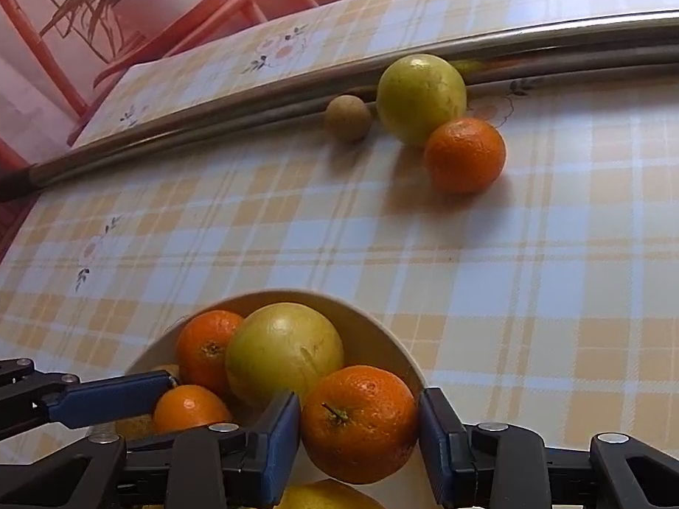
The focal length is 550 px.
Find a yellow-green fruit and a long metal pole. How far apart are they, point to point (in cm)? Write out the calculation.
Yellow-green fruit: at (422, 90), depth ≈ 25.5 cm
Long metal pole: at (648, 40), depth ≈ 22.6 cm
Difference in the image plane ≈ 11.5 cm
Depth difference = 25.5 - 22.6 = 2.9 cm
Total distance = sqrt(difference in the image plane^2 + depth difference^2) = sqrt(11.5^2 + 2.9^2) = 11.9 cm
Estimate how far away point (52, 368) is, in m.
0.349
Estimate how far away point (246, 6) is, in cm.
79.7
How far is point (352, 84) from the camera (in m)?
0.315
